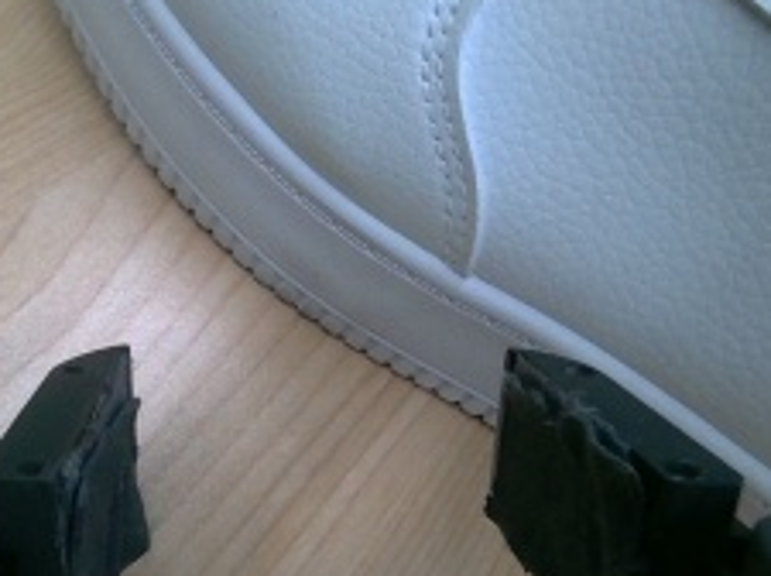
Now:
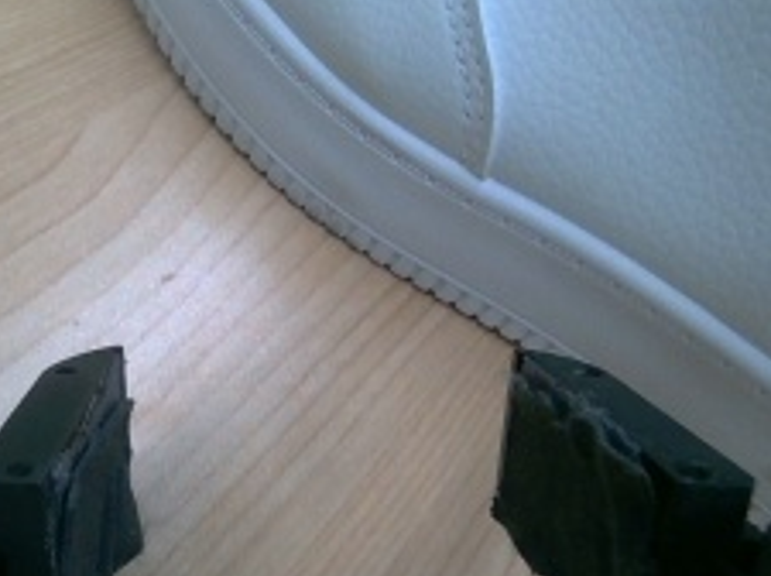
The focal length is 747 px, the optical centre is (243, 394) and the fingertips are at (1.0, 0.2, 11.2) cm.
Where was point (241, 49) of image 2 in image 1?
[200, 126]
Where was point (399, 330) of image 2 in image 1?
[382, 417]
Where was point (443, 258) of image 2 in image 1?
[423, 349]
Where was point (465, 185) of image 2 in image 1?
[446, 281]
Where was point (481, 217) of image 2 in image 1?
[463, 314]
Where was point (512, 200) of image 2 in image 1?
[497, 300]
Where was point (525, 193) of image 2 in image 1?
[512, 294]
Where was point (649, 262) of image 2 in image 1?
[646, 371]
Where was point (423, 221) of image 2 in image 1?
[401, 312]
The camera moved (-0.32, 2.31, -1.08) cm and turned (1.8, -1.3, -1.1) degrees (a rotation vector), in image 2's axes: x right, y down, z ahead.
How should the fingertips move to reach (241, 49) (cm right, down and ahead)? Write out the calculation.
Same point in image 1: (200, 126)
Lens distortion: small
Without the rotation = (200, 126) rotated by (-1.8, 1.3, 1.1) degrees = (222, 152)
Disparity in y = 152 - 49 = 103 px
Pixels from centre = 152 - 394 = -242 px
Depth = (focal length × move down - pixels from centre × move ahead) / disparity = (747 × 2.31 - (-242) × (-1.08)) / 103 = (1725.57 - 261.36) / 103 = 1464.21 / 103 = 14.2 cm
Right of the camera = (x - centre x) × depth / focal length = (241 - 243) × 14.2 / 747 = 0.0 cm
Down from the camera = (y - centre y) × depth / focal length = (49 - 394) × 14.2 / 747 = -6.6 cm
From the fingertips = (right, down, depth) - fingertips = (0.0, -6.6, 14.2) - (1.0, 0.2, 11.2) = (-1.0, -6.8, 3.0) cm
Between the fingers? no
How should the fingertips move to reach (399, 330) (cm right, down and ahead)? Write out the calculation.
Same point in image 1: (382, 417)
Lens distortion: small
Without the rotation = (382, 417) rotated by (-1.8, 1.3, 1.1) degrees = (399, 444)
Disparity in y = 444 - 330 = 114 px
Pixels from centre = 444 - 394 = 50 px
Depth = (focal length × move down - pixels from centre × move ahead) / disparity = (747 × 2.31 - 50 × (-1.08)) / 114 = (1725.57 - (-54)) / 114 = 1779.57 / 114 = 15.6 cm
Right of the camera = (x - centre x) × depth / focal length = (399 - 243) × 15.6 / 747 = 3.3 cm
Down from the camera = (y - centre y) × depth / focal length = (330 - 394) × 15.6 / 747 = -1.3 cm
From the fingertips = (right, down, depth) - fingertips = (3.3, -1.3, 15.6) - (1.0, 0.2, 11.2) = (2.3, -1.5, 4.4) cm
Between the fingers? no
